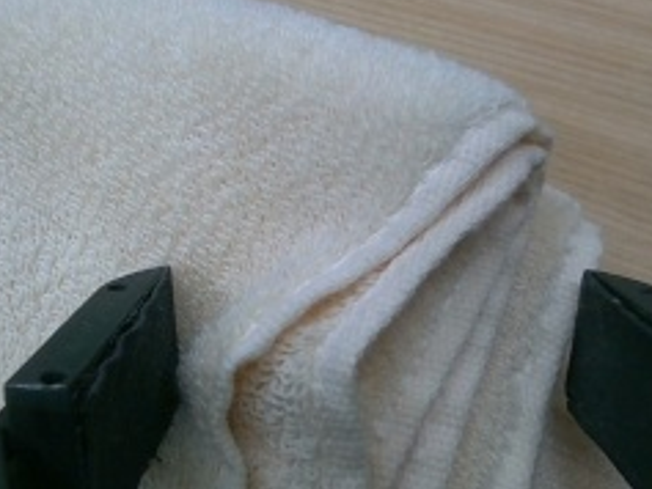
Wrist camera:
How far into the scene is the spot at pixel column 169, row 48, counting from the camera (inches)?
4.2

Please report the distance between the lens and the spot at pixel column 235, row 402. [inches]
3.0

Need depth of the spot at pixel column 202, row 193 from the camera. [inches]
3.6

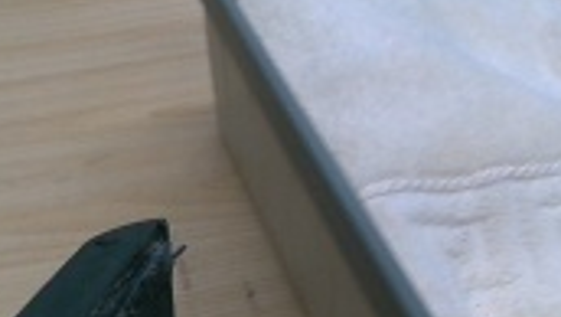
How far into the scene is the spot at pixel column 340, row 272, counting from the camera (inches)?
7.3

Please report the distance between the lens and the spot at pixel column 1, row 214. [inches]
11.1

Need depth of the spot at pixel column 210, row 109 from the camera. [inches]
13.5

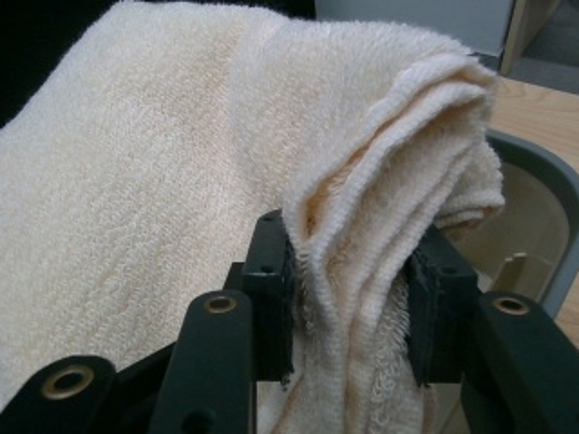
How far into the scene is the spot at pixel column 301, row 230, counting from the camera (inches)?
3.3

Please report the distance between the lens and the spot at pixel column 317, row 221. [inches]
3.3

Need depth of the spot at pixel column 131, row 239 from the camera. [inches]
4.4

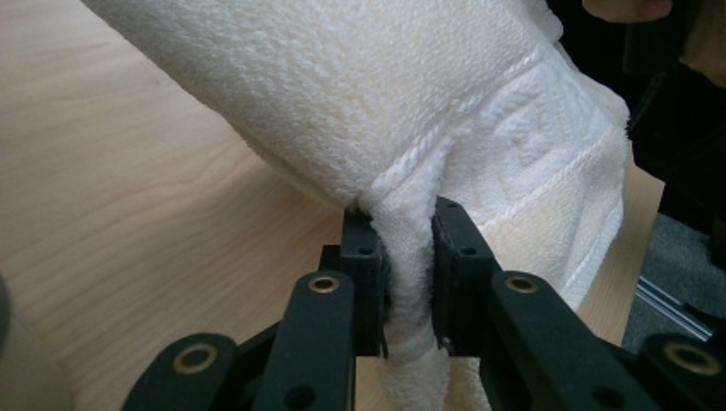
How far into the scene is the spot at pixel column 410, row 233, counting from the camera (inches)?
3.4

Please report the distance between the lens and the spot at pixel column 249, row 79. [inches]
2.9

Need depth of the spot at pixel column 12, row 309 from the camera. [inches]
6.3

